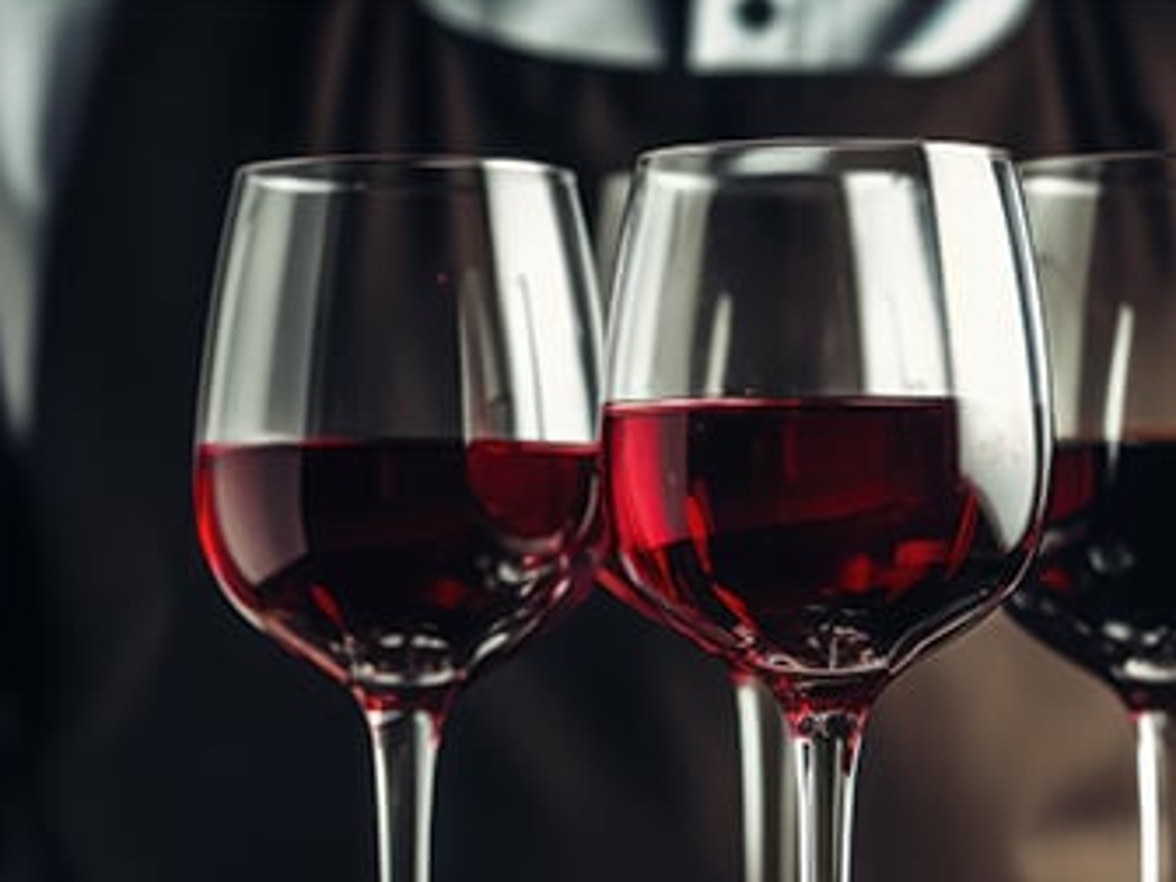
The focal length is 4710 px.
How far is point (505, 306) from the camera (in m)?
0.91
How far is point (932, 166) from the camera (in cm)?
83.0
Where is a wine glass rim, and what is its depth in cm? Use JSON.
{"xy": [810, 148], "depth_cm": 82.3}
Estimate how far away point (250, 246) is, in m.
0.91
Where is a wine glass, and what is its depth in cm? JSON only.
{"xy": [820, 551], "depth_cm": 84.0}
